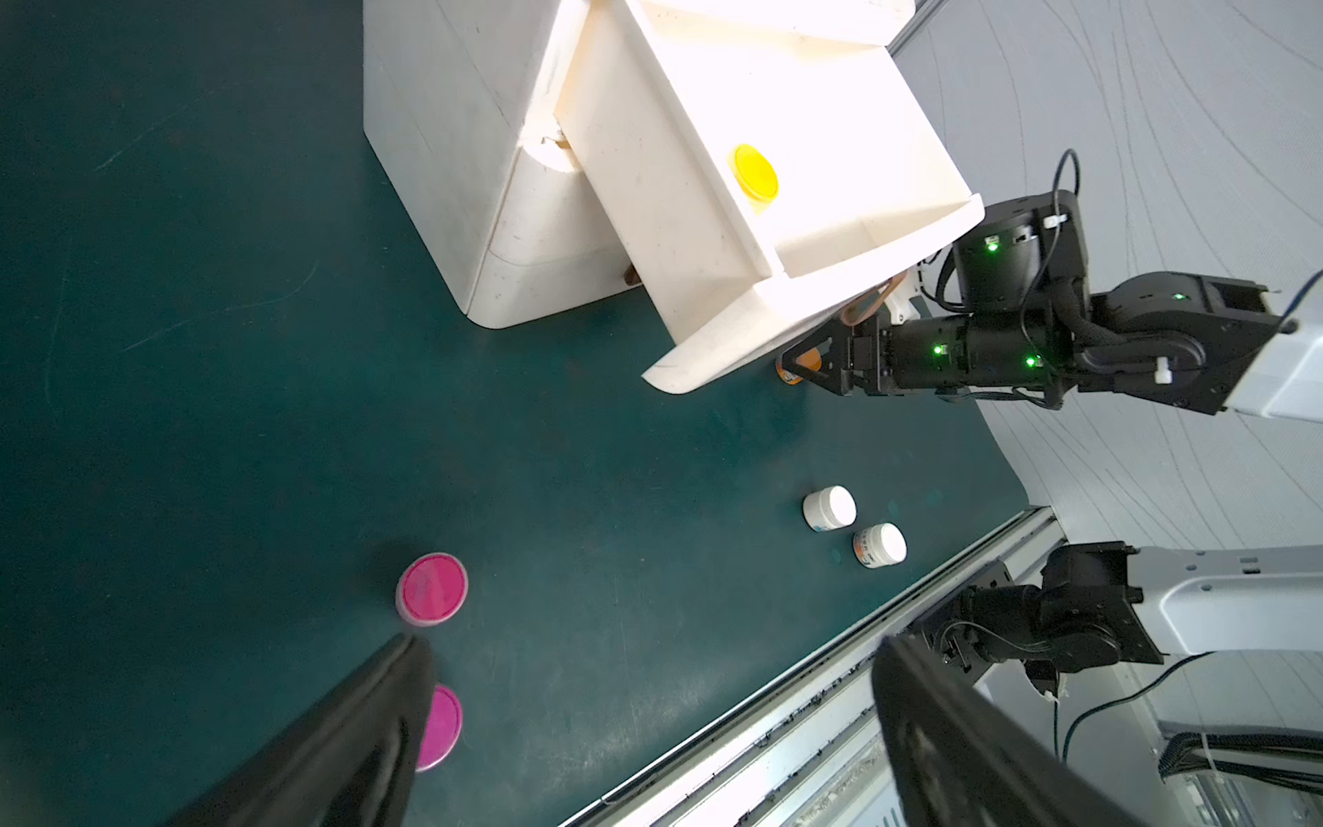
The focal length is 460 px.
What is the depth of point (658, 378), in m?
0.203
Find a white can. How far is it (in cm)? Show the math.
Position in the image: (829, 506)
Edges: (805, 517), (854, 501)
Apparent size = sqrt((854 - 805)^2 + (517 - 501)^2) = 52 px
Physical size: about 4.5 cm
Depth = focal length * physical size / apparent size = 460 * 4.5 / 52 = 39.8 cm
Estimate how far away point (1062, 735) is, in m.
0.492
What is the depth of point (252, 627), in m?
0.224
